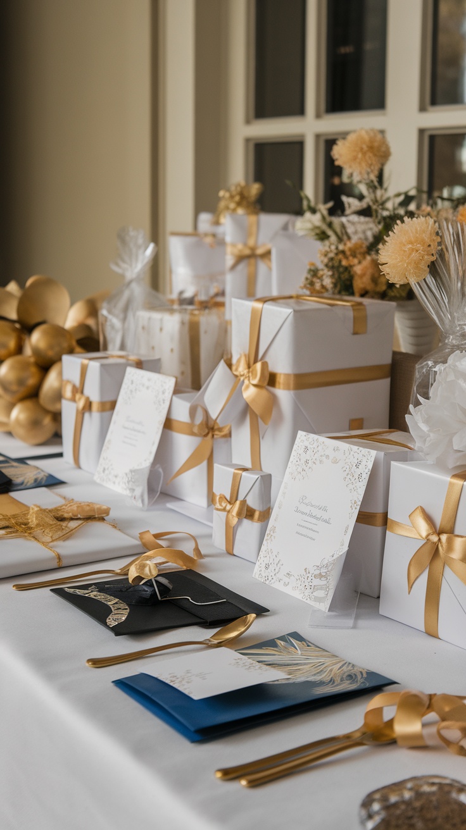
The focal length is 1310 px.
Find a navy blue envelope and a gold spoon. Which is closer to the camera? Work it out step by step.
Navy blue envelope: at (260, 699), depth: about 113.6 cm
Gold spoon: at (210, 641), depth: about 125.1 cm
Compare the depths: 113.6 < 125.1
Answer: navy blue envelope
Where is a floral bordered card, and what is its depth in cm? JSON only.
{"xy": [314, 519], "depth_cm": 136.6}
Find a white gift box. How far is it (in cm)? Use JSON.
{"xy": [311, 374], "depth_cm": 151.9}
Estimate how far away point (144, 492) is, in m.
1.675
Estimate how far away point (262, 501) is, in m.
1.454
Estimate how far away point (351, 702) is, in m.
1.160
